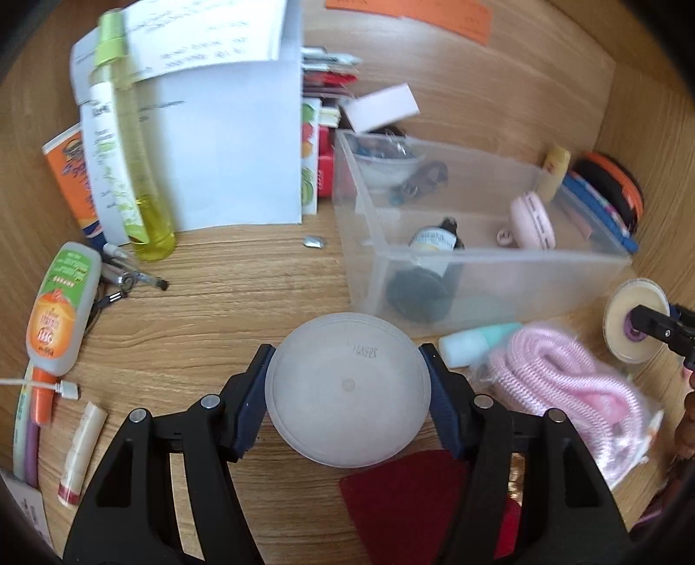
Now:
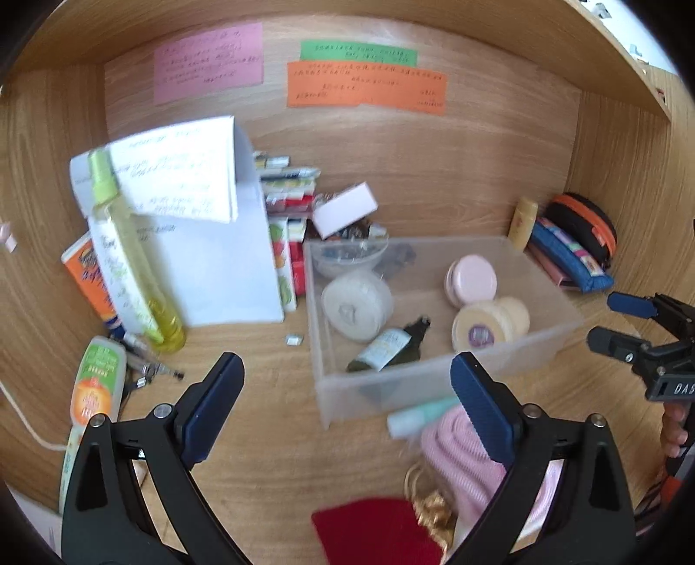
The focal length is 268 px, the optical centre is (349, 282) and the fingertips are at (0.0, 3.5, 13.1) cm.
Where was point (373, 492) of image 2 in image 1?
[422, 444]
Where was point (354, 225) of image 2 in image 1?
[390, 128]
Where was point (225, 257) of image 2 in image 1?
[241, 134]
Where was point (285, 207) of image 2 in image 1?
[322, 83]
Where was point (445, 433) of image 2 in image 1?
[522, 358]
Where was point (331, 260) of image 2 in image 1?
[365, 157]
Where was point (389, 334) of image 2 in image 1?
[432, 234]
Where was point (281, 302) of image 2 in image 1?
[301, 200]
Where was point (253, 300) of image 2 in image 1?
[267, 195]
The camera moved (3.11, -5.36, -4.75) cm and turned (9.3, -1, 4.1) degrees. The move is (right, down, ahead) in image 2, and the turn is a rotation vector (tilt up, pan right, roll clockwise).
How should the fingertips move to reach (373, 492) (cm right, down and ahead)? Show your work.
Match in image 1: (422, 444)
Lens distortion: too large to triangulate
Depth ≈ 15.0 cm
Right of the camera ≈ 1.7 cm
Down from the camera ≈ 15.3 cm
From the fingertips = (right, down, depth) − fingertips = (1.7, 15.3, 15.0) − (0.0, 3.5, 13.1) = (1.7, 11.8, 1.9) cm
Between the fingers? no
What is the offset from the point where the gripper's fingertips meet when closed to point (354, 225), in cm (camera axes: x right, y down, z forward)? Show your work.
Match in image 1: (390, 128)
Lens distortion: too large to triangulate
Depth ≈ 31.9 cm
Right of the camera = (x − centre x) × depth ÷ focal length = (354 − 349) × 31.9 ÷ 268 = 0.6 cm
Down from the camera = (y − centre y) × depth ÷ focal length = (225 − 282) × 31.9 ÷ 268 = -6.8 cm
From the fingertips = (right, down, depth) − fingertips = (0.6, -6.8, 31.9) − (0.0, 3.5, 13.1) = (0.6, -10.3, 18.8) cm
Between the fingers? no
